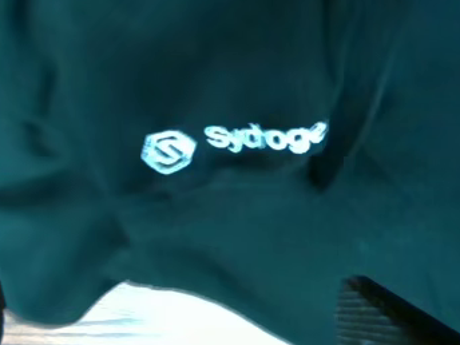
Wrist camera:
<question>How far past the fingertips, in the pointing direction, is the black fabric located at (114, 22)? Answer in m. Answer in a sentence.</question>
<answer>In the gripper's forward direction, the gap from the tips to the black fabric located at (114, 22) measures 0.09m.</answer>
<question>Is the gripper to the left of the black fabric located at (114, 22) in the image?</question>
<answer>no</answer>
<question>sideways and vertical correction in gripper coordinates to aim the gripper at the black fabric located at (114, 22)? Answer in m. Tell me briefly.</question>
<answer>Go 0.02m to the left and 0.04m up.</answer>
